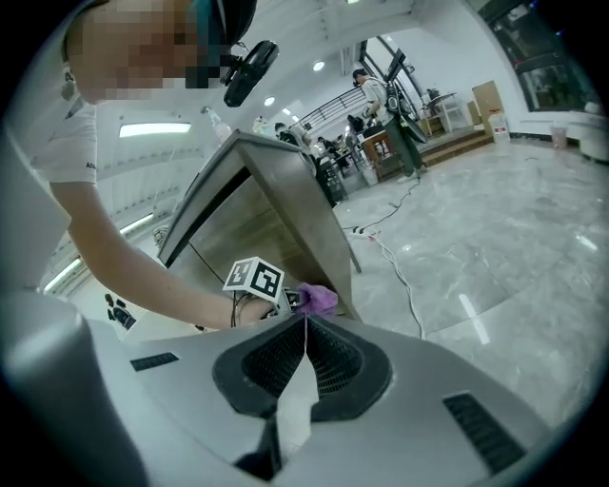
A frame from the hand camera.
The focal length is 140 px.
lens-to-cloth seen at [319, 300] distance: 318 millimetres.
viewer distance to the cabinet seen at [267, 210]: 295 millimetres.
the surface at [229, 221]/the surface at [378, 227] closer to camera: The surface at [229, 221].
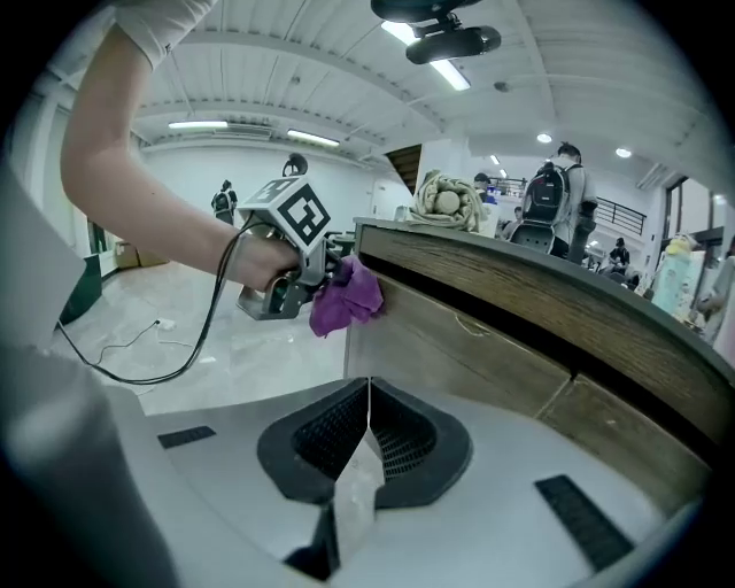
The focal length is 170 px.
lens-to-cloth seen at [348, 298] distance: 279 millimetres.
viewer distance to the surface at [234, 368]: 741 millimetres.
the surface at [512, 298]/the surface at [362, 338] closer to camera: The surface at [512, 298].
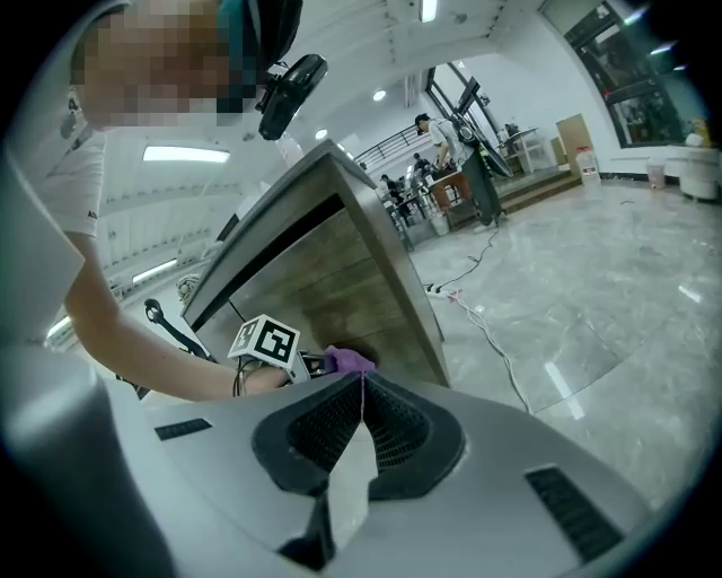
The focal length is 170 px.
lens-to-power strip seen at [451, 297] distance: 1006 millimetres.
viewer distance to the cloth seen at [352, 359]: 305 millimetres.
the surface at [448, 257]/the cabinet seen at [337, 278] closer to camera: The cabinet seen at [337, 278].
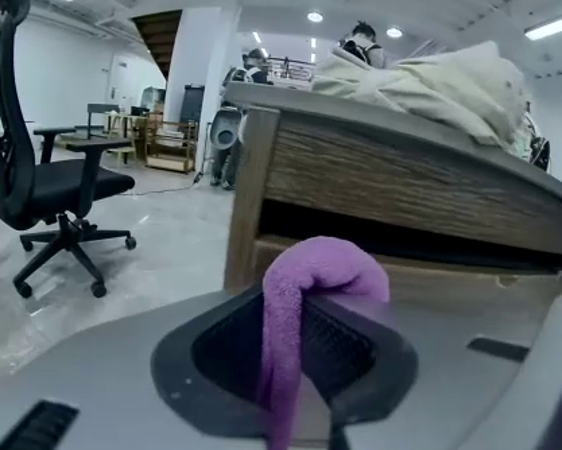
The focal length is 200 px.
lens-to-cloth seen at [282, 314] distance: 99 millimetres.
viewer distance to the surface at [417, 155]: 107 millimetres.
the surface at [220, 151]/the surface at [453, 132] closer to camera: The surface at [453, 132].
